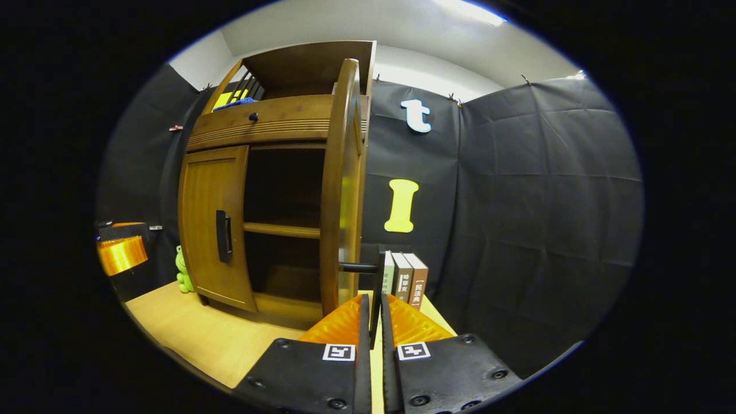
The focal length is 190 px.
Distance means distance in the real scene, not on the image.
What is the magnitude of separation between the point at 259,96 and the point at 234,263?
3.144 ft

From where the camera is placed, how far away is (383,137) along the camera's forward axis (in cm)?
96.4

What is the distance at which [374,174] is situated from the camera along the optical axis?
3.222 ft

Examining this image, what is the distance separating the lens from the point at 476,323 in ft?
2.325

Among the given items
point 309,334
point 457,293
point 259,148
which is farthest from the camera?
point 457,293

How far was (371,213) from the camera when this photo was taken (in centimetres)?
100.5

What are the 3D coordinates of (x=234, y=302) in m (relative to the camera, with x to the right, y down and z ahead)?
(-0.416, 0.331, 0.387)

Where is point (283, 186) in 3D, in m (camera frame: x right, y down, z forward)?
(-0.374, -0.104, 0.760)

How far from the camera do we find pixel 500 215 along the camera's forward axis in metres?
0.750

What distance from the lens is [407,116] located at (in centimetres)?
96.1

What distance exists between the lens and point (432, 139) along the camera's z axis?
99.8 cm

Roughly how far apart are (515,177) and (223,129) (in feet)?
3.767

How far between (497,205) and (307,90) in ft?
3.882

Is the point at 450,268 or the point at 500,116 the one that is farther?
the point at 450,268

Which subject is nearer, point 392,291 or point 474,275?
point 392,291

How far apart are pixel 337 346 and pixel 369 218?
0.948 metres

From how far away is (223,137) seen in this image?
353 mm

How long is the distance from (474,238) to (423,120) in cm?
84.2

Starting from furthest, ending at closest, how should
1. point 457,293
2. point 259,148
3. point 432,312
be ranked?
point 457,293 → point 432,312 → point 259,148

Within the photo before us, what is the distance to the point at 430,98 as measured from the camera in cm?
100.9

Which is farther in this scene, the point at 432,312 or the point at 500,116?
the point at 500,116

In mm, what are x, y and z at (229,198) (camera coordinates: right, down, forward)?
(-346, -25, 369)

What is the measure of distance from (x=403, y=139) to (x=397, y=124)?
0.112m
